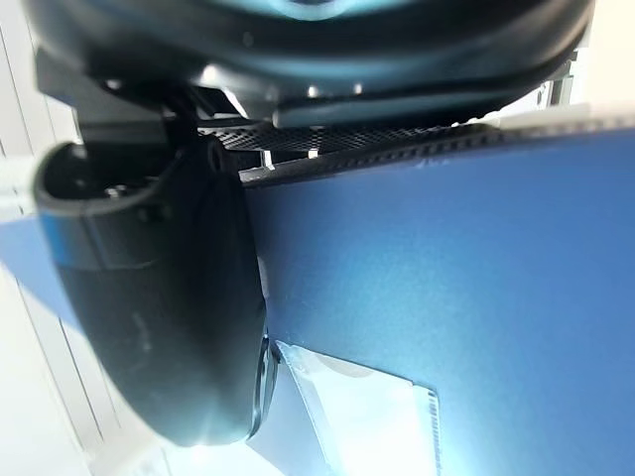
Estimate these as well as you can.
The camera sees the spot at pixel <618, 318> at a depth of 0.061 m.
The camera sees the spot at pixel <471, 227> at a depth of 0.067 m.
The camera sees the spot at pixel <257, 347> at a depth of 0.085 m.
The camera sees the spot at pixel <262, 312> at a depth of 0.087 m.
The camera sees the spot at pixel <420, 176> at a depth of 0.064 m.
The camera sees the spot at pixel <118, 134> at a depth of 0.054 m.
